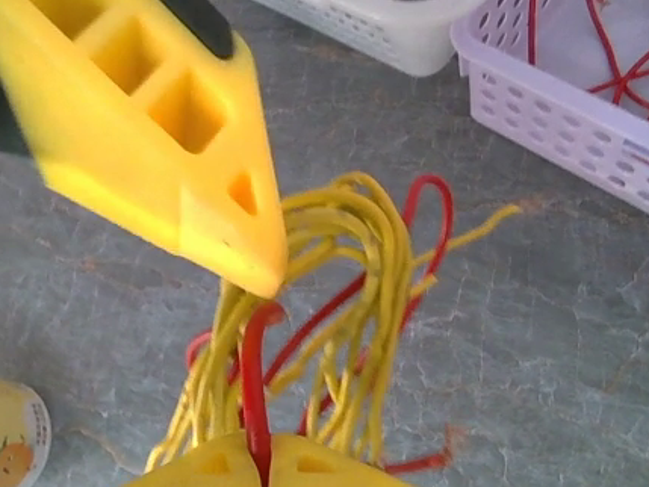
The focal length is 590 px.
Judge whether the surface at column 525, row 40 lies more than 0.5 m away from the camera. No
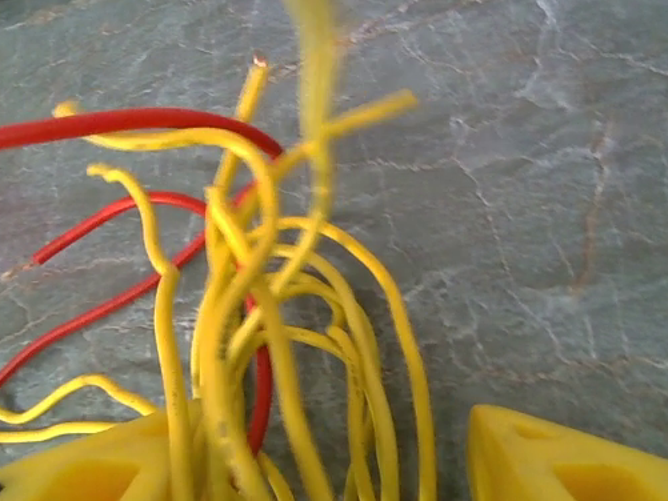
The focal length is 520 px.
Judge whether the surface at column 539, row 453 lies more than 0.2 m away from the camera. No
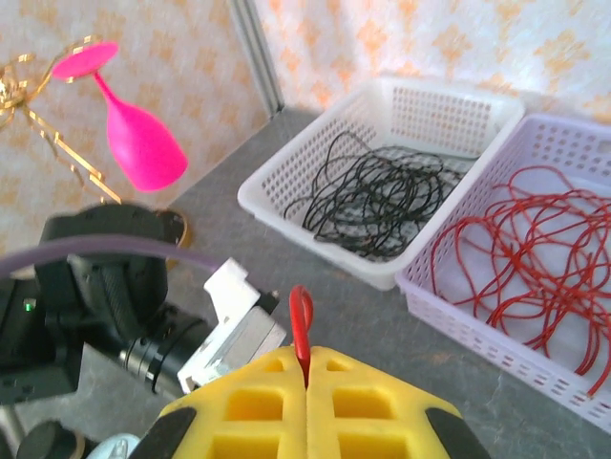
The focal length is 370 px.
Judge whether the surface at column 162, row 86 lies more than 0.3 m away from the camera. Yes
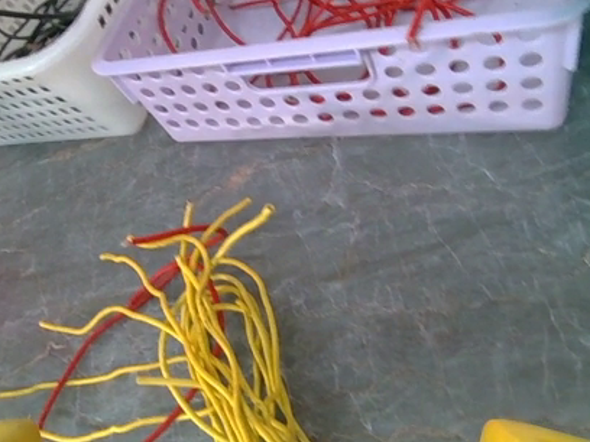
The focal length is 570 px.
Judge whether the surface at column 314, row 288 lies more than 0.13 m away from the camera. Yes
